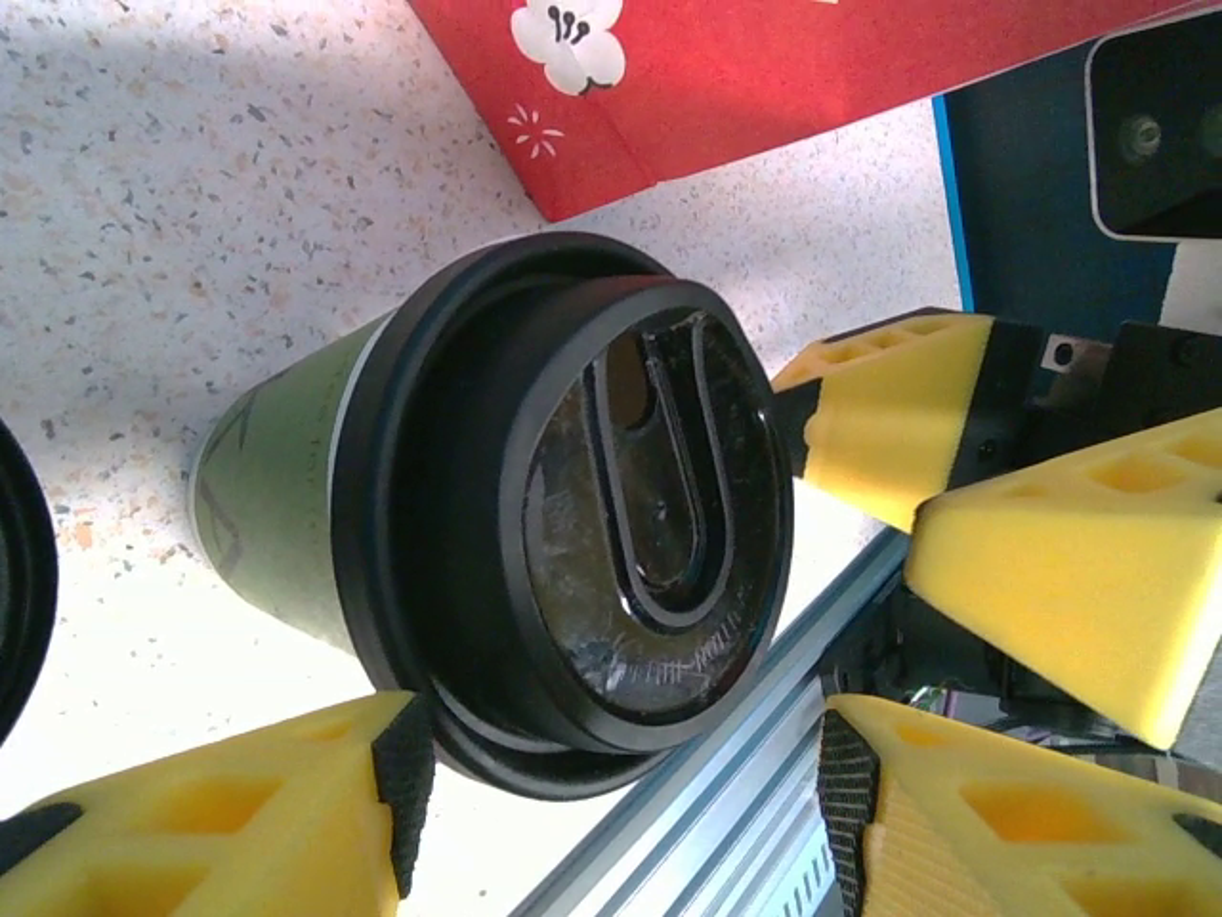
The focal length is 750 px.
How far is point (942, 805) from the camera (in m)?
0.063
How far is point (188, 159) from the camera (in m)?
0.184
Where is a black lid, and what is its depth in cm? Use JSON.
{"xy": [583, 507], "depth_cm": 10.6}
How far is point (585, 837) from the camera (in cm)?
27.9
